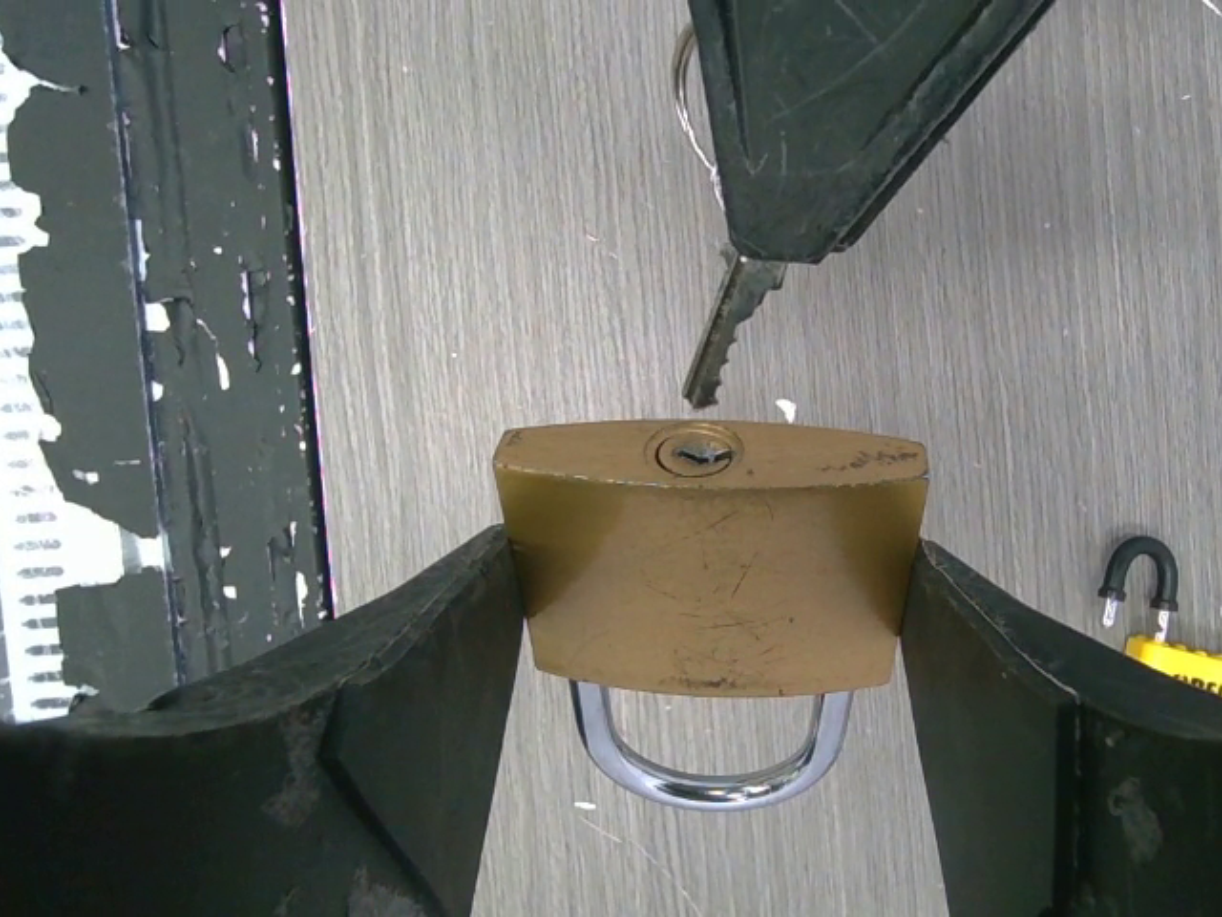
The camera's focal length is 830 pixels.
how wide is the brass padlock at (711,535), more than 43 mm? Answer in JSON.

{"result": true}

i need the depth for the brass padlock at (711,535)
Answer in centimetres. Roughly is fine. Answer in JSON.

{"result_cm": 13}

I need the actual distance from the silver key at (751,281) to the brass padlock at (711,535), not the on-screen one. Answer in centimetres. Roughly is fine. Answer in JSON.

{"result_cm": 4}

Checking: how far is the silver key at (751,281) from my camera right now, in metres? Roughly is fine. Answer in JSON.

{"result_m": 0.11}

